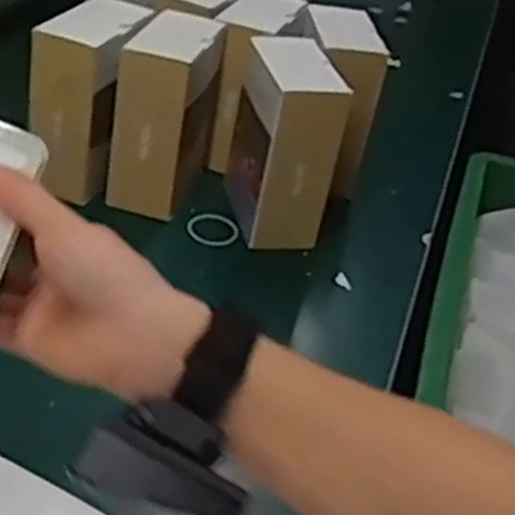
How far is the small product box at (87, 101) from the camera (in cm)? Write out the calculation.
Endpoints: (113, 0), (56, 195)
Real size ≈ 19.8 cm
Size in pixels = √((113 - 56)² + (195 - 0)²) = 203 px
Focal length ≈ 870 px
Distance = focal length × real size / size in pixels = 870 × 19.8 / 203 = 84.9 cm
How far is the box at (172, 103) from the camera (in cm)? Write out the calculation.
Endpoints: (175, 10), (148, 217)
Real size ≈ 20.3 cm
Size in pixels = √((175 - 148)² + (217 - 10)²) = 209 px
Distance = focal length × real size / size in pixels = 870 × 20.3 / 209 = 84.5 cm
